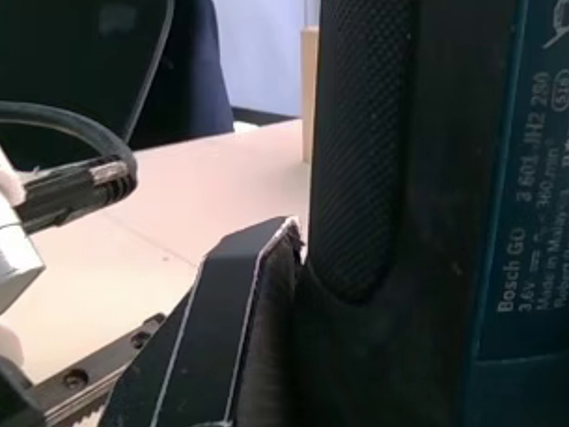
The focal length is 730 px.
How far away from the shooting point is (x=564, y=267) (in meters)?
0.068

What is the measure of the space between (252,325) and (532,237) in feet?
0.094

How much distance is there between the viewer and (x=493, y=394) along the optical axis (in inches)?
2.85

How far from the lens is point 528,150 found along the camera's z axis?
6.3cm

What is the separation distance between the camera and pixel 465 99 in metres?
0.064

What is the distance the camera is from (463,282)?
6.8cm

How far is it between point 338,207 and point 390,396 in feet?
0.068

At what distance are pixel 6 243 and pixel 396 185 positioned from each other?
81mm

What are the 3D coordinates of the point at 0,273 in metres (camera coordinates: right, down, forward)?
(-0.046, 0.010, 0.126)

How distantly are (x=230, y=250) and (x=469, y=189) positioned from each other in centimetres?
3.1

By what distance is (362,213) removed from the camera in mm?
73

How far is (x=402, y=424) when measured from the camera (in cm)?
7.7

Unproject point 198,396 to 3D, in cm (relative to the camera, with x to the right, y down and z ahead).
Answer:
(-0.7, 1.6, 6.5)

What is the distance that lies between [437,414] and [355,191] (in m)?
0.025

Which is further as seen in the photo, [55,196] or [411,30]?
[55,196]

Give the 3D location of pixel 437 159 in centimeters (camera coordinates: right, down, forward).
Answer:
(1.4, -0.5, 6.6)

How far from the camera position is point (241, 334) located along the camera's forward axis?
7.1 cm

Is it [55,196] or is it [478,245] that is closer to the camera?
[478,245]

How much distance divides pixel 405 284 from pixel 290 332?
0.84 inches

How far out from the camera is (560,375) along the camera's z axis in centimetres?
7.3
